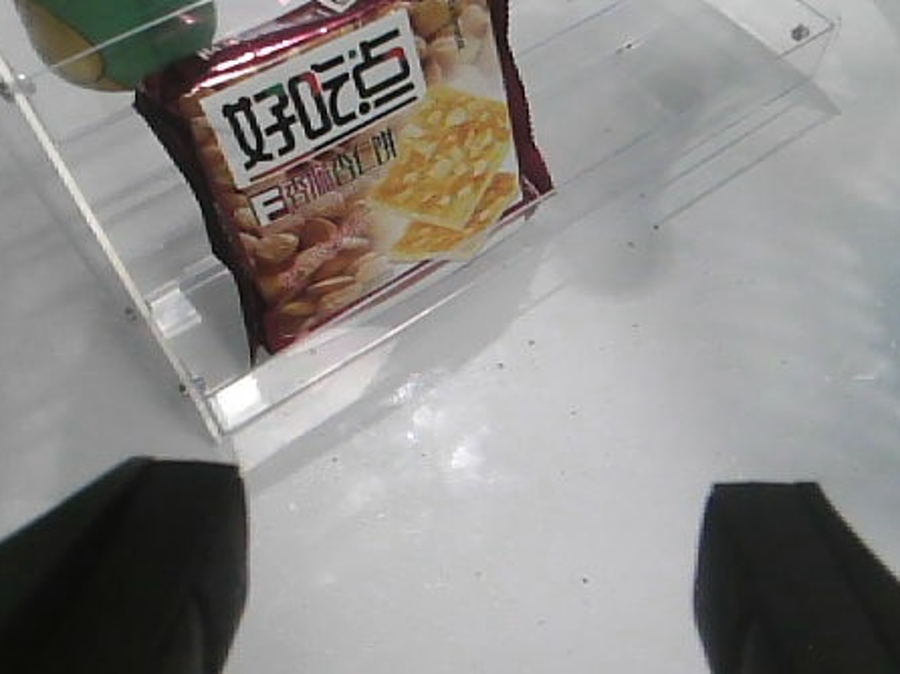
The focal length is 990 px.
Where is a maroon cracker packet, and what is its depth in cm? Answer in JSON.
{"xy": [350, 142], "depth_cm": 35.3}
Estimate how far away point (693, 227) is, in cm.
44.7
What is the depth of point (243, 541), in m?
0.11
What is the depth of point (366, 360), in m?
0.41
